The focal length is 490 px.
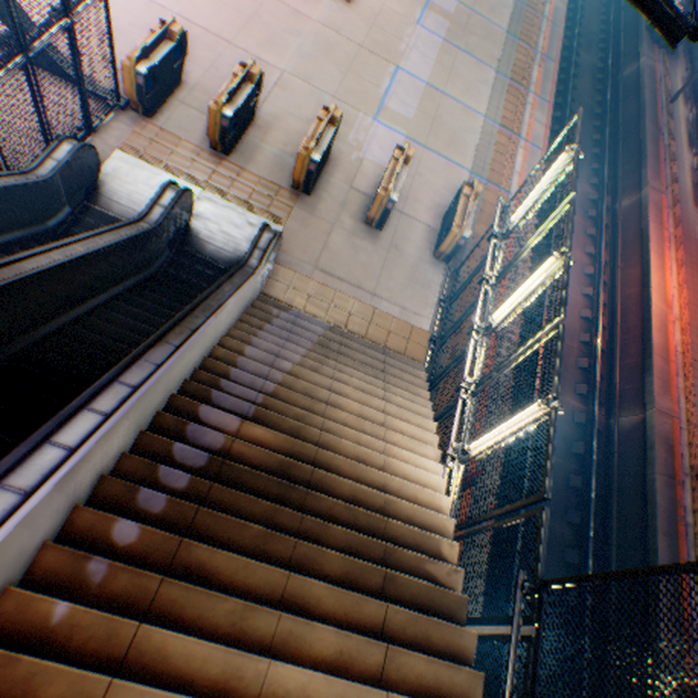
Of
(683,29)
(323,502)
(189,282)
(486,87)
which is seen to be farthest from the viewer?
(486,87)

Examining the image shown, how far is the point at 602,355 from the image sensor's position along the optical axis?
15159mm

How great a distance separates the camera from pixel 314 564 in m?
4.82

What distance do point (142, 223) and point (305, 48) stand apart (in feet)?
30.9

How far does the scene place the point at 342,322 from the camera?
37.1 feet

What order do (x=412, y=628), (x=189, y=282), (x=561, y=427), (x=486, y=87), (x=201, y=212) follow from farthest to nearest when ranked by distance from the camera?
(x=486, y=87)
(x=561, y=427)
(x=201, y=212)
(x=189, y=282)
(x=412, y=628)

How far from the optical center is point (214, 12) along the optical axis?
15.2 meters

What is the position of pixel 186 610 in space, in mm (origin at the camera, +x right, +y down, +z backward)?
(-1315, 2152, -3908)

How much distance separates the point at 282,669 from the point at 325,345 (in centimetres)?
681

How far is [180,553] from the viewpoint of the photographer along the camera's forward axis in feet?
14.2

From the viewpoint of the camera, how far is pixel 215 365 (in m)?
7.49

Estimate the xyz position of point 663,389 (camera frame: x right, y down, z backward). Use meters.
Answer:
(9.23, 1.22, -13.47)

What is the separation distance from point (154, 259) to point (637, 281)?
596 inches

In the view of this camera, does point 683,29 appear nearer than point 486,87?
Yes

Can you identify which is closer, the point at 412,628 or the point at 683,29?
the point at 412,628

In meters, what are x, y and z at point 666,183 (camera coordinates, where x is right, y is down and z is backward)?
(12.62, -6.45, -19.03)

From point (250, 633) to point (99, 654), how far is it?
3.59 feet

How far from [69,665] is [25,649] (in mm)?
409

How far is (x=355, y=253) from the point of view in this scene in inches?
489

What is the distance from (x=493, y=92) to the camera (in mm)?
18049

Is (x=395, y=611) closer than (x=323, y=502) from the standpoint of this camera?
Yes

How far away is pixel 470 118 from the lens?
16777 millimetres

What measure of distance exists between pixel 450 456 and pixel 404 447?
75 centimetres
